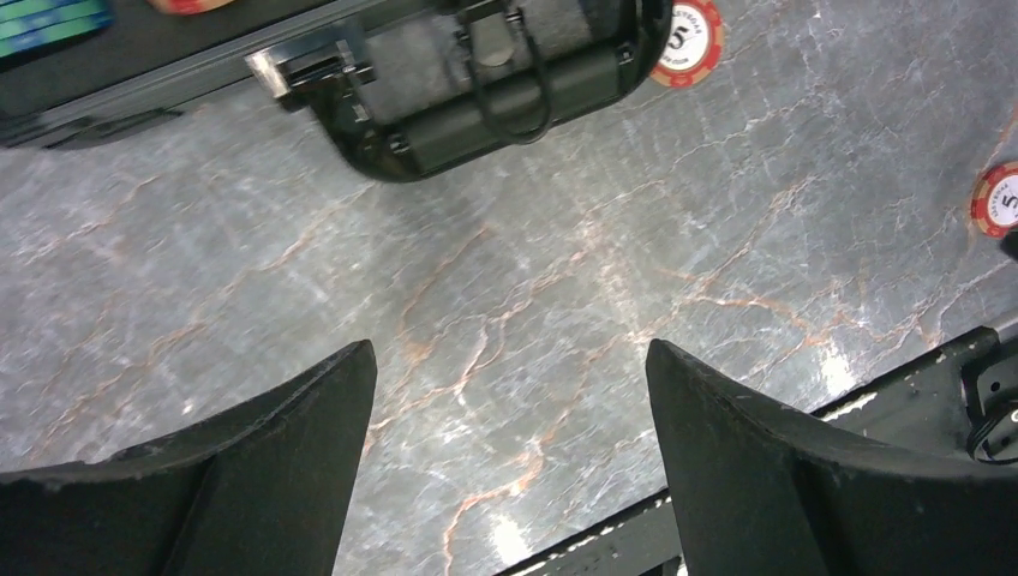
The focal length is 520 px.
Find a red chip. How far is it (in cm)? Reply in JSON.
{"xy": [994, 197], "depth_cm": 26.6}
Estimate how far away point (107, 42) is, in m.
0.151
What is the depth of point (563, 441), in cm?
26.7
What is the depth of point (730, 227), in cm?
25.1
